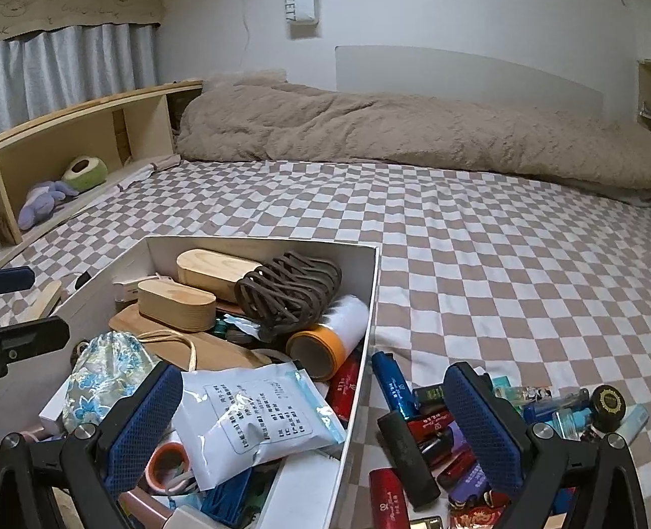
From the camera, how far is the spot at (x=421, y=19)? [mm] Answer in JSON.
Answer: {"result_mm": 865}
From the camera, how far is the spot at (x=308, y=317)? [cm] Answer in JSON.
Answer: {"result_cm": 21.4}
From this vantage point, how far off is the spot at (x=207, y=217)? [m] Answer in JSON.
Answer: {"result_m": 0.619}
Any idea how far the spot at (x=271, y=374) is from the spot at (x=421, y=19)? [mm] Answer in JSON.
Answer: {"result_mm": 1273}
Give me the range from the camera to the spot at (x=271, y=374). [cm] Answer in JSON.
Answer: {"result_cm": 18.6}
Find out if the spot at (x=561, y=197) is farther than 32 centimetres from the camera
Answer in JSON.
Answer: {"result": true}
